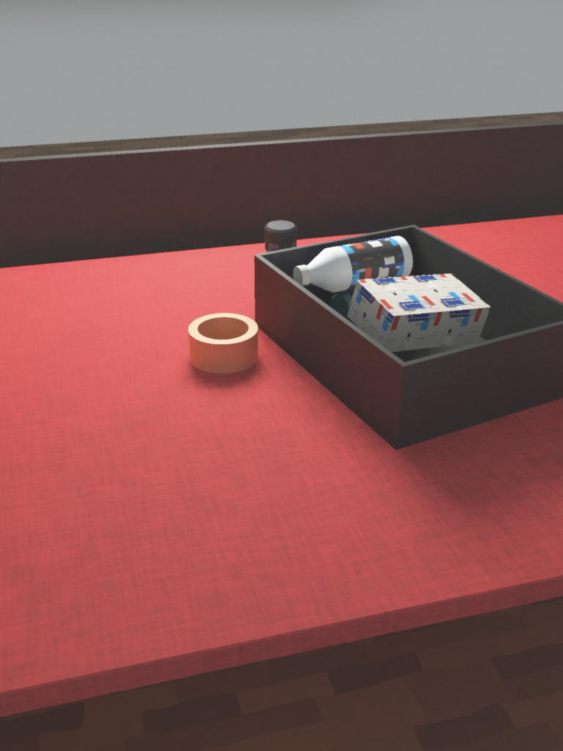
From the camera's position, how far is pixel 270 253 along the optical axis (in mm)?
1339

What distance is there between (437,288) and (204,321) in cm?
34.6

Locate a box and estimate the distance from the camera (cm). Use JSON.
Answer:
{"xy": [418, 312], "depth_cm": 114.4}

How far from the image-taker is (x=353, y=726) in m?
1.68

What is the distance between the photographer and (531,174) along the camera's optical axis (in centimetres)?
188.6

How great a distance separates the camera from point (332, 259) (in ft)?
4.18

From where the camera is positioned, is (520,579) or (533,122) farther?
(533,122)

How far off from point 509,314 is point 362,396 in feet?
0.98

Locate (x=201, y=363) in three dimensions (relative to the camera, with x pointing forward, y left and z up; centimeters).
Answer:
(125.6, 11.7, 1.8)

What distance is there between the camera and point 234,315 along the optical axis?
1.31 metres

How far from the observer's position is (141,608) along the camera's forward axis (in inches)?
33.30

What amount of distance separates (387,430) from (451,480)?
10.7cm

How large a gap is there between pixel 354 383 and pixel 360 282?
0.14 meters

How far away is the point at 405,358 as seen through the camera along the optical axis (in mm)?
1291

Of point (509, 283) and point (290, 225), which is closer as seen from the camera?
point (509, 283)

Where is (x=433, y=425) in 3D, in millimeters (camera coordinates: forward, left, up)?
(1098, -193, -63)

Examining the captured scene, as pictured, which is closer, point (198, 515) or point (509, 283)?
point (198, 515)

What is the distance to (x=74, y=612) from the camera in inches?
33.08
